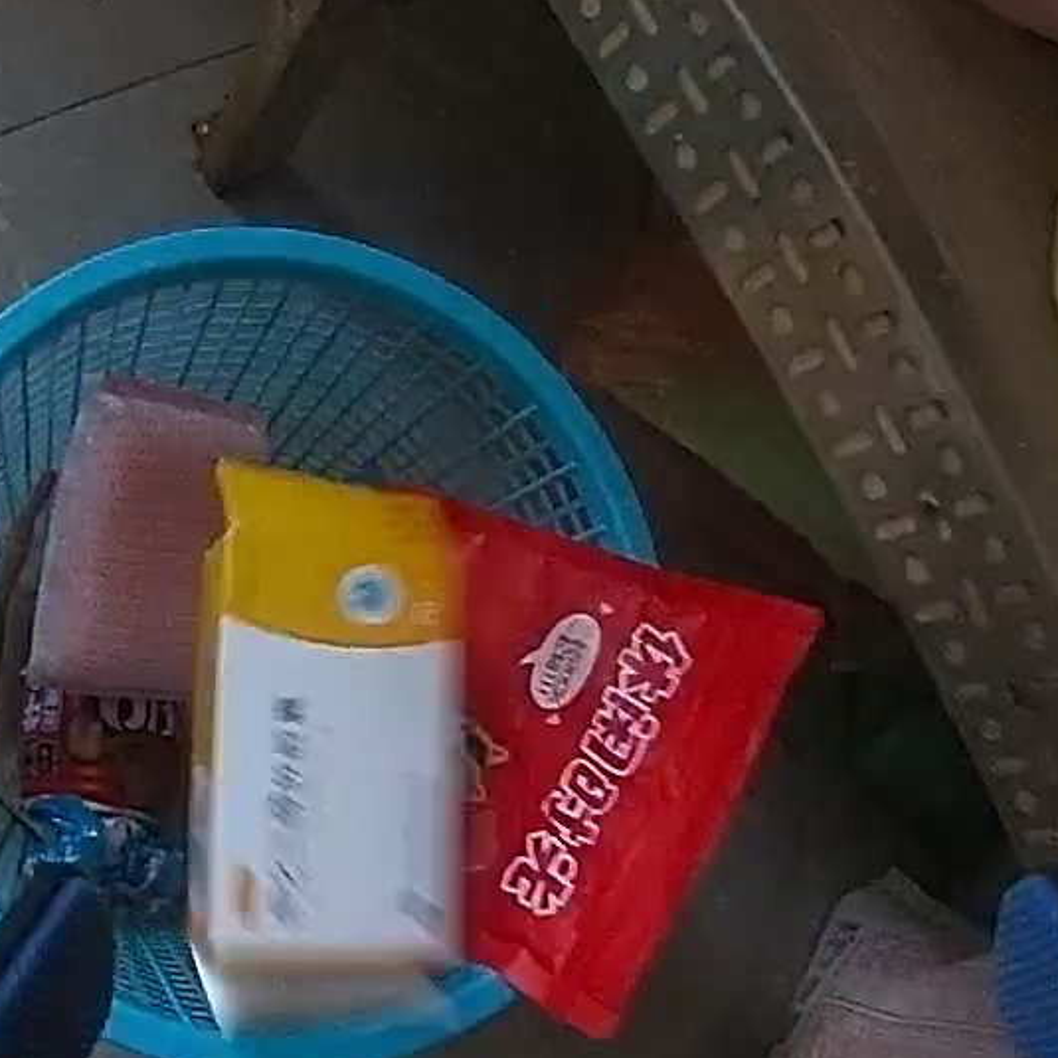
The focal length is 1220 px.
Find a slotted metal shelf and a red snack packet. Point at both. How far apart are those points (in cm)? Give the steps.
Slotted metal shelf: pixel (738, 125), depth ~ 27.8 cm
Red snack packet: pixel (639, 778), depth ~ 33.0 cm
Gap in the image plane ~ 16.6 cm
Depth gap = 33.0 - 27.8 = 5.2 cm
Total distance = sqrt(gap in the image plane**2 + depth gap**2) = sqrt(16.6**2 + 5.2**2) = 17.4 cm
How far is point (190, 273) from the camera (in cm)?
34.5
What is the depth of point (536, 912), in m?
0.33
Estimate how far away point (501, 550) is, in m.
0.35
